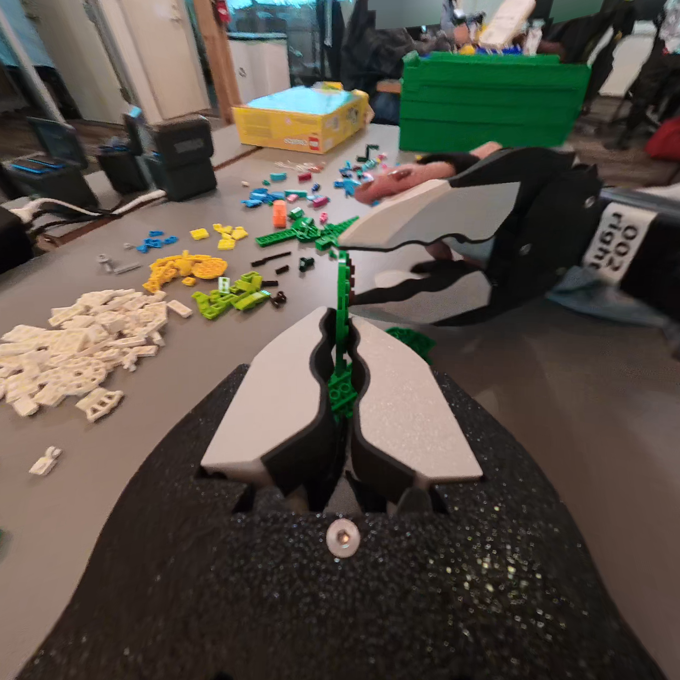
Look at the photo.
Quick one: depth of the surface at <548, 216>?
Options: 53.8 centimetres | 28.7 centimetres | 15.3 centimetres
15.3 centimetres

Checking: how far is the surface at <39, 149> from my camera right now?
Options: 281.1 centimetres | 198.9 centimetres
281.1 centimetres

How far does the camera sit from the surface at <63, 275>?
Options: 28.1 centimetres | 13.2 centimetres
28.1 centimetres

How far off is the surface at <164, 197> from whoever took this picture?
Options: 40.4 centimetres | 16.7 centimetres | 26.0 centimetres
40.4 centimetres

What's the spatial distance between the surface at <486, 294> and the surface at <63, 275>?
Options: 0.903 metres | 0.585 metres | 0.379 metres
0.379 metres

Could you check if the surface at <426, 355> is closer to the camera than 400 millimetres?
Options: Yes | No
Yes

